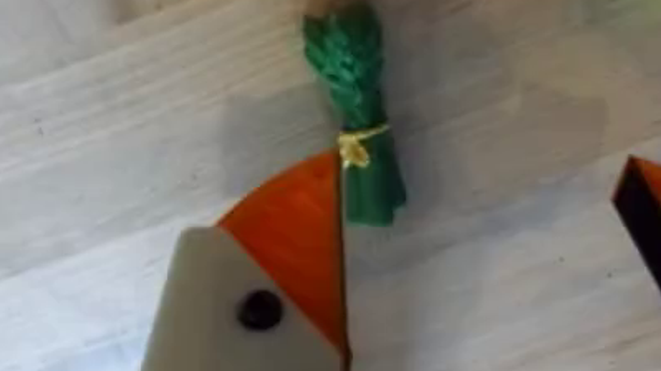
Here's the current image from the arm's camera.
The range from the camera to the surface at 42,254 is 28.7 centimeters.
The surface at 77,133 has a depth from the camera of 27.6 centimeters.
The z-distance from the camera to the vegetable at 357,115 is 25.8 centimeters.
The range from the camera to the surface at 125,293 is 29.4 centimeters.
